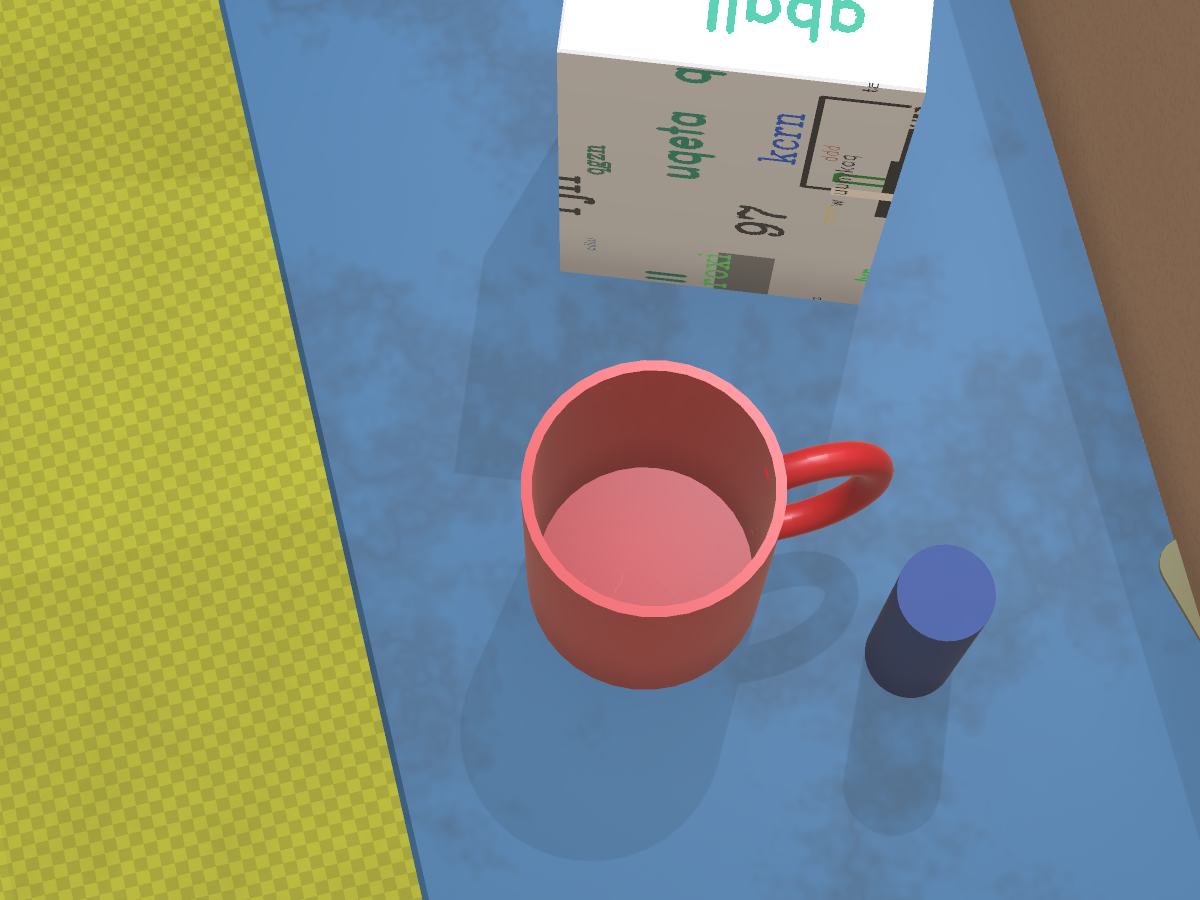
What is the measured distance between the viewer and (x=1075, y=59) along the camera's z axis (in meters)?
0.80

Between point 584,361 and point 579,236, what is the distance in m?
0.04

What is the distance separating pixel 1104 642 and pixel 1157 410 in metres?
0.07

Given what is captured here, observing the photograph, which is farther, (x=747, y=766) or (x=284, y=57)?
(x=284, y=57)

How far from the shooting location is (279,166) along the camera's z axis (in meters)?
0.84

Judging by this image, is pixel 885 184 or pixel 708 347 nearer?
pixel 885 184

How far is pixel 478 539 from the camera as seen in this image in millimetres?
807

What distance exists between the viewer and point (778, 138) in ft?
2.33

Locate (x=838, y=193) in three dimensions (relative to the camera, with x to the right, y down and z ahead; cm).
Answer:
(6.8, -7.3, 74.2)

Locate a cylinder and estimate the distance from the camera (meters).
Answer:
[929, 620], 0.716 meters

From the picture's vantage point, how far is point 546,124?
0.85 m

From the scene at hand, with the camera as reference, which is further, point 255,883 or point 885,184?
point 255,883

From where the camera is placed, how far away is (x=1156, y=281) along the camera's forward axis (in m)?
0.77

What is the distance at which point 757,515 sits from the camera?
76.7cm

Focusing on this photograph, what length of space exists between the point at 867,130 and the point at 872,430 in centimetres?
14.5

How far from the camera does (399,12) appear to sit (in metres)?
0.86

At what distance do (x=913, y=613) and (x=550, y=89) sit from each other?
0.767 feet

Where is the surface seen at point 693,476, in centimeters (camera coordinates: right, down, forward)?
(2.9, 0.8, 80.6)
